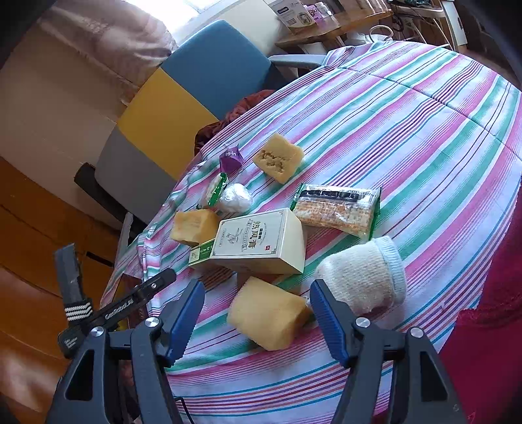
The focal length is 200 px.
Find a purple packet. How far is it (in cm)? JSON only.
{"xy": [231, 159], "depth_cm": 35.7}
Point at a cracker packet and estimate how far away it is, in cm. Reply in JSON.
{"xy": [348, 209], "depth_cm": 17.3}
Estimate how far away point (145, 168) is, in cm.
91.1
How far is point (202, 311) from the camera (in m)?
0.266
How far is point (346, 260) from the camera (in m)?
0.138
